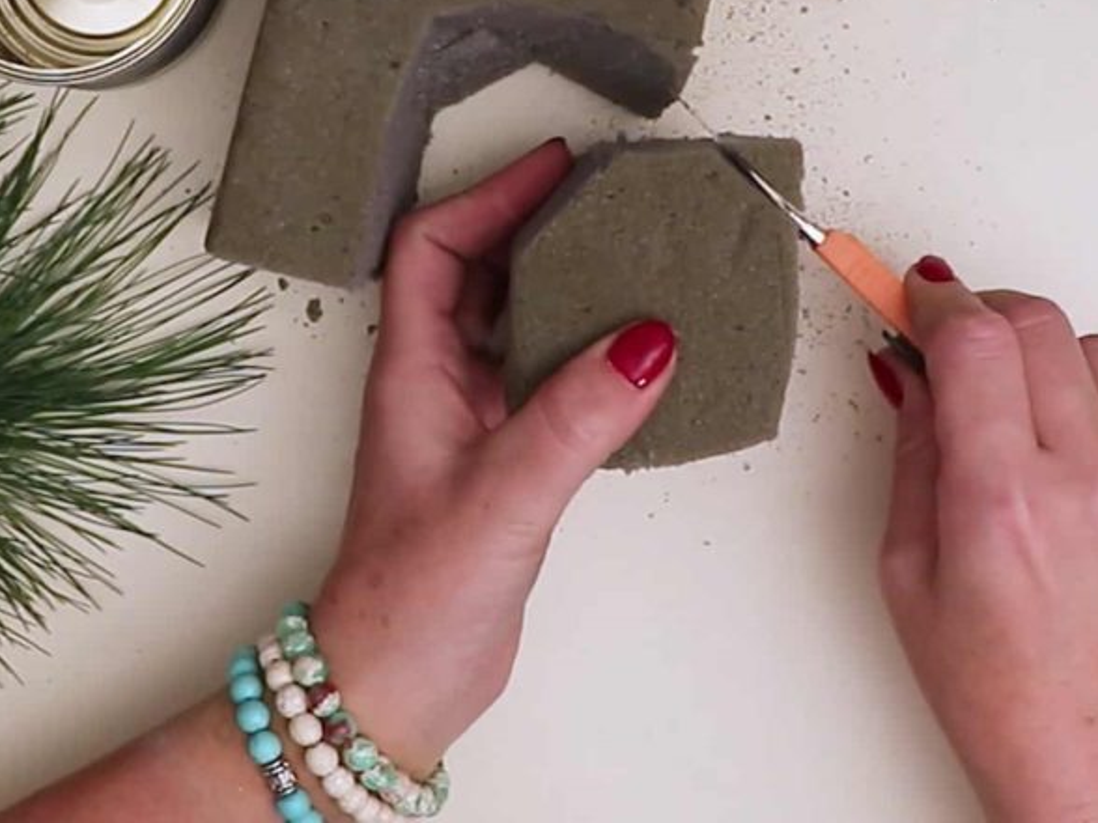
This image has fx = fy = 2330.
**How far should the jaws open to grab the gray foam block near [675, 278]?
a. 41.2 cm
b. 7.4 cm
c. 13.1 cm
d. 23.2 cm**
b

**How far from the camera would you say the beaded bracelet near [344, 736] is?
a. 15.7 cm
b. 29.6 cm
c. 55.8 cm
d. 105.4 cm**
c

